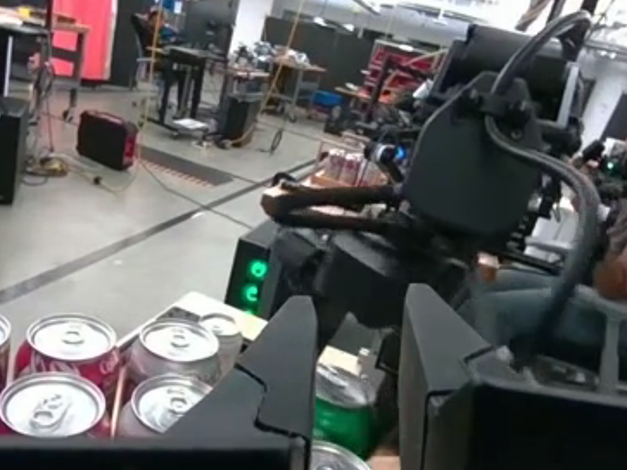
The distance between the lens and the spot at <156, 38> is 17.8 feet.
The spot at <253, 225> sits 13.7 feet from the camera.
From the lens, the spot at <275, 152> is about 19.8 feet away.
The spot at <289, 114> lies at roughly 19.3 feet from the camera.
